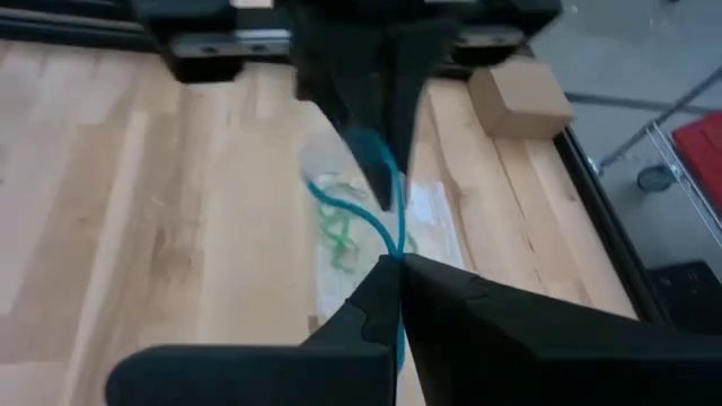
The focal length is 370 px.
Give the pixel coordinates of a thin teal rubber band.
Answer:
(402,214)

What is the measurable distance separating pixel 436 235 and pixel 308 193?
14.4cm

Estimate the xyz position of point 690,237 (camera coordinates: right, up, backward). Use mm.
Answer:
(1344, -130, -1482)

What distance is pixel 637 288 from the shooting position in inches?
15.92

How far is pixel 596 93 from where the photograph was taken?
1.975m

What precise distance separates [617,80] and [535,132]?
2.110 metres

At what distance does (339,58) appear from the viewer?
15.2 centimetres

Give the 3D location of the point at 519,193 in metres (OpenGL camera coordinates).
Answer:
(0.195, 0.015, -0.454)

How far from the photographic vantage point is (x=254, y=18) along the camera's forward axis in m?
0.156

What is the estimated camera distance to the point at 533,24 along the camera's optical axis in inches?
6.95

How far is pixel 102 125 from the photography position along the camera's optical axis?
37.5 centimetres

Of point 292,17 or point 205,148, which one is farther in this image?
point 205,148

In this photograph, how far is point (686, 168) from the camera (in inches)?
44.74

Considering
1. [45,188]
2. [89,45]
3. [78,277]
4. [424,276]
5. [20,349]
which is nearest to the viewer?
[424,276]

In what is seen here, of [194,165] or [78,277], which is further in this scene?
[194,165]

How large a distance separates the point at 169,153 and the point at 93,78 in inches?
5.40

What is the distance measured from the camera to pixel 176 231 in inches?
13.20

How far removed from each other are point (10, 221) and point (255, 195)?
20.3 cm
